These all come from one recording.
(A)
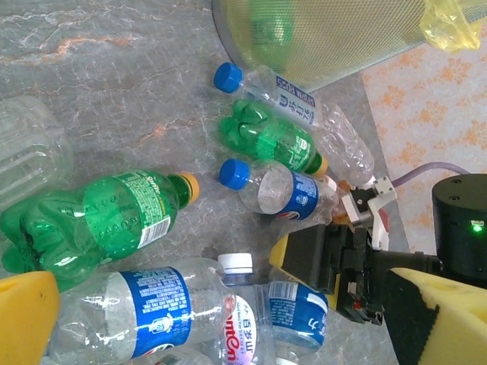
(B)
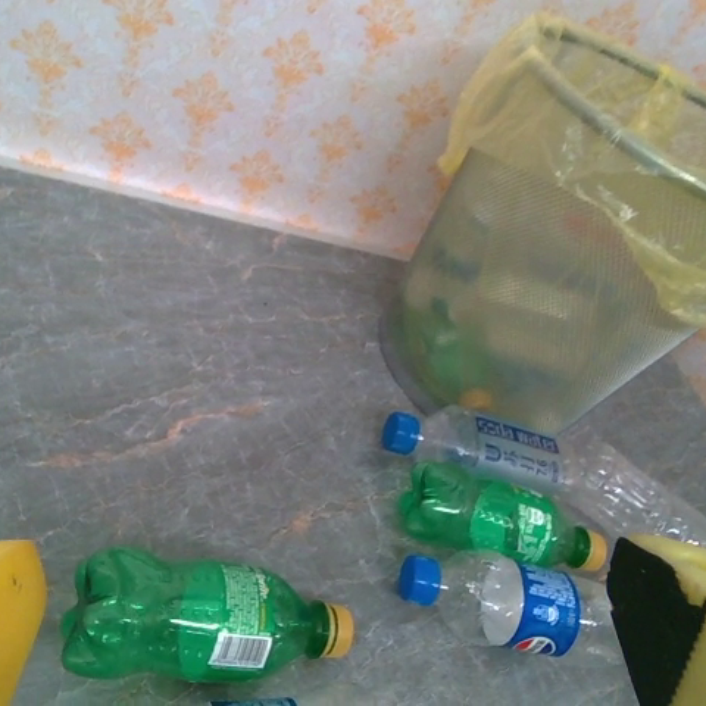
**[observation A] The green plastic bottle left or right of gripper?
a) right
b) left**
b)

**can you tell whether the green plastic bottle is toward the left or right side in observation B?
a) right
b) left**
b)

